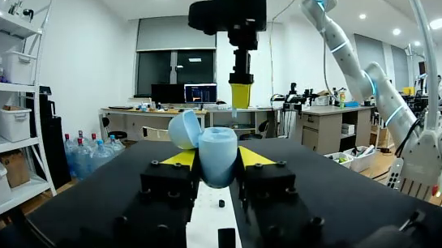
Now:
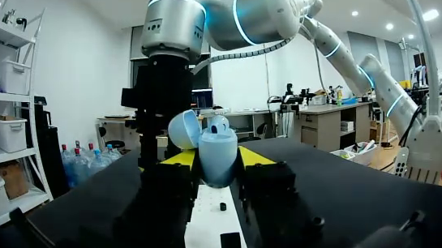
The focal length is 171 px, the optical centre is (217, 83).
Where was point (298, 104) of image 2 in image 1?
[300, 104]
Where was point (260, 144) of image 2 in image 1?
[261, 144]
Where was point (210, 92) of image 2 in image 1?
[214, 87]
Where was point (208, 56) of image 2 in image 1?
[214, 50]
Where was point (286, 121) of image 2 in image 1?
[288, 119]
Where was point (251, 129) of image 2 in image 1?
[253, 126]
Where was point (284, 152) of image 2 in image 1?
[284, 153]
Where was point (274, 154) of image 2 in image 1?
[274, 154]
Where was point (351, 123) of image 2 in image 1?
[352, 126]
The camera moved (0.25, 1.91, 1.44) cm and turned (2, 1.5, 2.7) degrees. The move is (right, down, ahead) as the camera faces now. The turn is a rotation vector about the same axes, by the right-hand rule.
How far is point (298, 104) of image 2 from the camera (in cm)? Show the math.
In image 1: (300, 104)
Lens distortion: too large to triangulate
Depth by eye ≈ 199.3 cm
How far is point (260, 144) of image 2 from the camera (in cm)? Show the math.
In image 1: (261, 144)
Lens distortion: too large to triangulate
Depth by eye ≈ 64.7 cm
